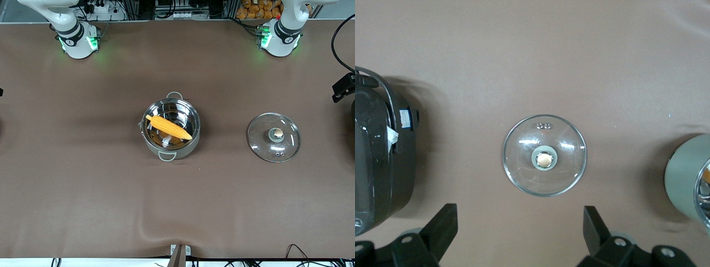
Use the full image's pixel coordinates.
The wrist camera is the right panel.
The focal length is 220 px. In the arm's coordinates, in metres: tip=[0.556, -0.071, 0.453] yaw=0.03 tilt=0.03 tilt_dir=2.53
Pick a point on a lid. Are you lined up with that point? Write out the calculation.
Lid: pixel (545, 155)
Where the gripper would land: (534, 145)
Error right in the image: about 0.029 m
Error up in the image: about -0.020 m
Image right, in the arm's axes = (cos(yaw), sin(yaw)) = (cos(0.03), sin(0.03)) = (1.000, 0.030)
Image up, in the arm's axes = (-sin(yaw), cos(yaw)) = (-0.030, 1.000)
Move = error right * image right + error up * image up = 0.029 * (1.000, 0.030) + (-0.020) * (-0.030, 1.000) = (0.030, -0.019) m
Goal = tip + move = (0.556, -0.071) + (0.030, -0.019) = (0.586, -0.090) m
Distance to move = sqrt(0.030^2 + (-0.019)^2) = 0.036 m
Lined up (within 0.02 m)? 0.036 >= 0.02, so no
